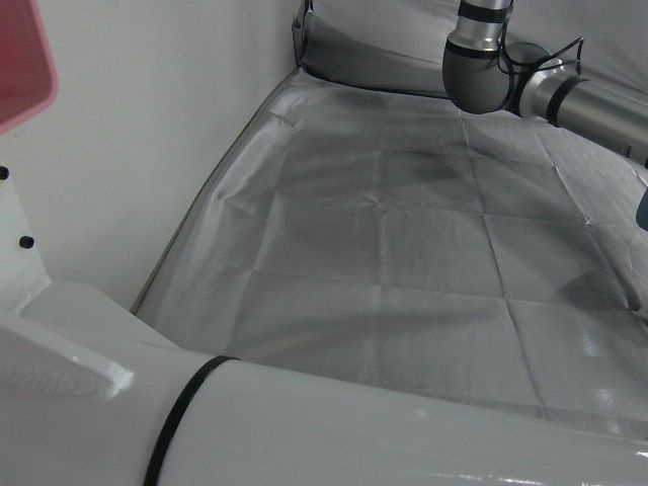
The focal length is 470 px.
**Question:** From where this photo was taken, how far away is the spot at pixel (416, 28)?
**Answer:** It's roughly 47.6 in from the lens.

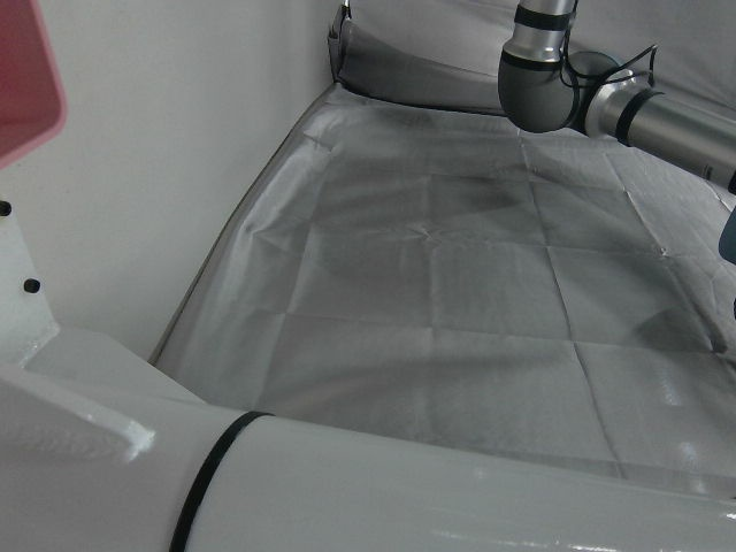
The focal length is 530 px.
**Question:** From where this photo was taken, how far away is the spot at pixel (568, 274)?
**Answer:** It's roughly 30.6 in from the lens.

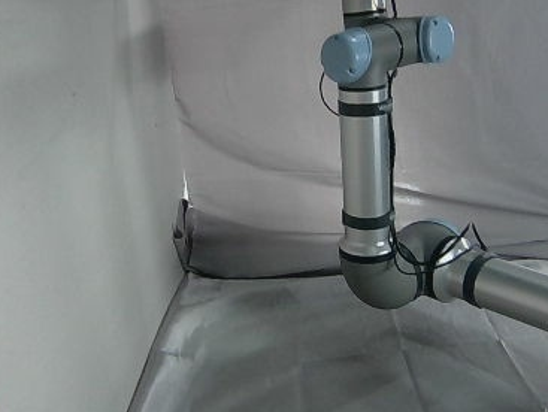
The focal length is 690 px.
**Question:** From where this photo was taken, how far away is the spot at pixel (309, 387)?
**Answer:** It's roughly 46.3 in from the lens.

